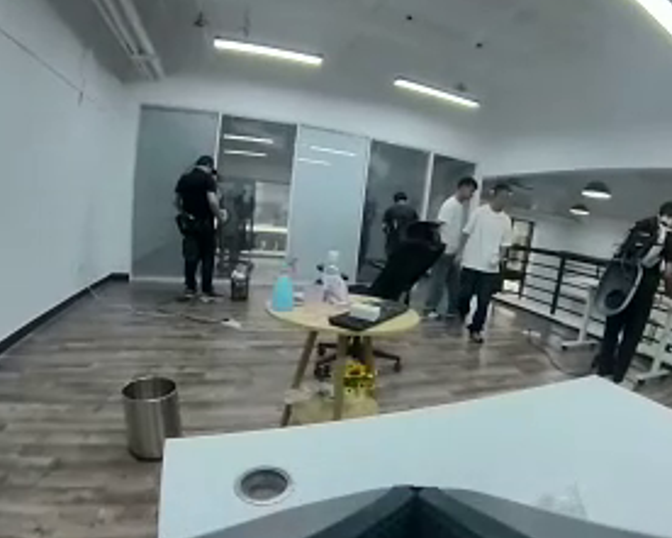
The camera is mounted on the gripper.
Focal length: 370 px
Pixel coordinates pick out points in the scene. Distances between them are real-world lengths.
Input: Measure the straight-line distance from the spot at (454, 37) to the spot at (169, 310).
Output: 480 cm.
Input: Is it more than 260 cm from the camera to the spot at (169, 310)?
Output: Yes.
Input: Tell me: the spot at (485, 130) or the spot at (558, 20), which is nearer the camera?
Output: The spot at (558, 20).
